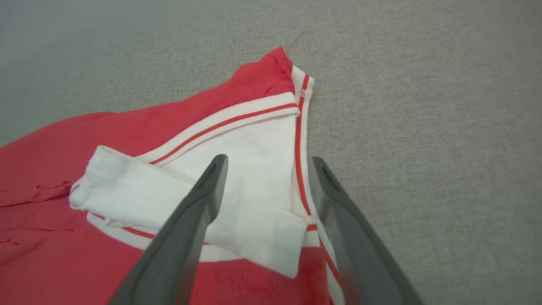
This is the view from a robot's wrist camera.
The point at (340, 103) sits 14.9 cm from the camera.
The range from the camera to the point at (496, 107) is 12.8 cm.
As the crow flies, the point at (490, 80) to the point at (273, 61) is 15.4 cm.
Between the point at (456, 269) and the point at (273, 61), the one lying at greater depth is the point at (273, 61).
